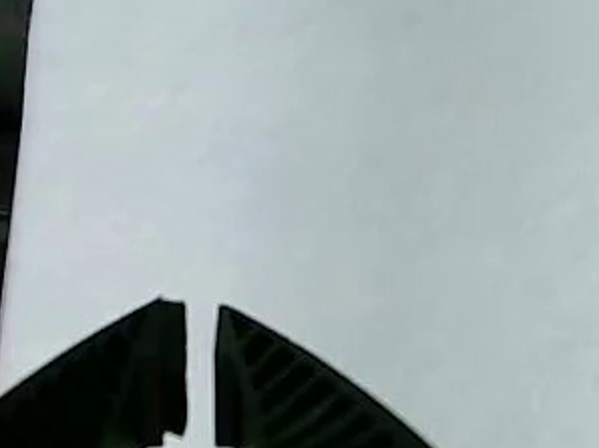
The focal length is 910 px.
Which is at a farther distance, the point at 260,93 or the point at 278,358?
the point at 260,93

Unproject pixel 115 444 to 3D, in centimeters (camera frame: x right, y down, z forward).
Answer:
(-2.2, 2.7, 10.8)

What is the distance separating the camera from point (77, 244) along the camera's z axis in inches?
11.05

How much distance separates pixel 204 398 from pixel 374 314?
60 mm

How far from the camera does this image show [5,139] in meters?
1.023

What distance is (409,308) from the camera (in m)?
0.291

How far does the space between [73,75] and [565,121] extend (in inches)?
6.37

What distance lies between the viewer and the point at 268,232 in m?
0.289

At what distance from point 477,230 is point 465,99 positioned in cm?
4.3

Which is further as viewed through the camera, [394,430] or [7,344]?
[7,344]

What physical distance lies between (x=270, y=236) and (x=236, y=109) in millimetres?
43

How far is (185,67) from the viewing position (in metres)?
0.292

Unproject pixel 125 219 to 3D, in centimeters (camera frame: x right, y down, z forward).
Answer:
(-5.5, -0.1, 28.3)

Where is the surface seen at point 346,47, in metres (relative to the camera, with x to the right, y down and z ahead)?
(0.016, -0.058, 0.300)

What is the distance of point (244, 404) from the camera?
117 millimetres

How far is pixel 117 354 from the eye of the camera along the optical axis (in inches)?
4.85

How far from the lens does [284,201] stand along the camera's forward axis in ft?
0.953

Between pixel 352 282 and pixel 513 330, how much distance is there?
2.08 inches

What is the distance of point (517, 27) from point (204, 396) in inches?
6.27

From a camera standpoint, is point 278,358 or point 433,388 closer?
point 278,358

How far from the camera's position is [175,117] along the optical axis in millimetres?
289
